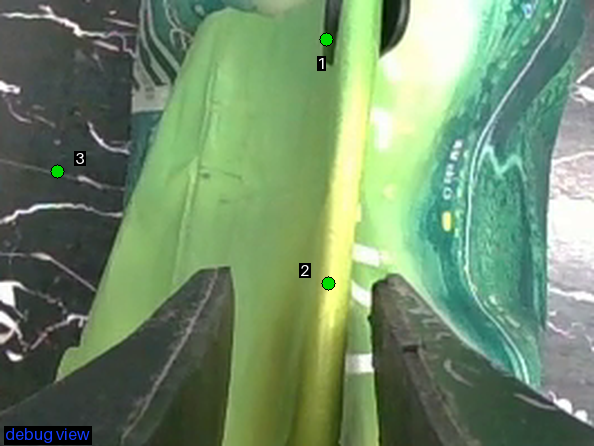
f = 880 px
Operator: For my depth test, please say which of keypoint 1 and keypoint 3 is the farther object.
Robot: Keypoint 3.
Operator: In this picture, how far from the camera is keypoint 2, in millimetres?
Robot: Approximately 141 mm.
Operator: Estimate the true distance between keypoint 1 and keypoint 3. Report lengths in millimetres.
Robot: Approximately 204 mm.
